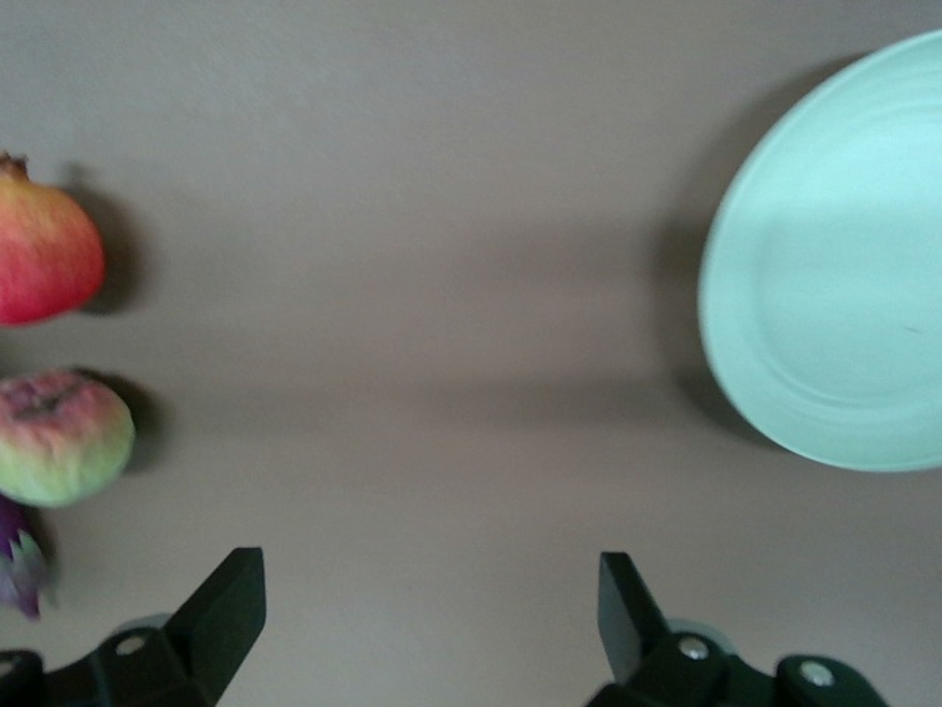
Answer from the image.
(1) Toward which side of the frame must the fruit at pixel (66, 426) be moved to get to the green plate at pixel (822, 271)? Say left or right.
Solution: right
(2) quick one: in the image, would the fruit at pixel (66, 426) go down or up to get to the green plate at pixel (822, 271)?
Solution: up
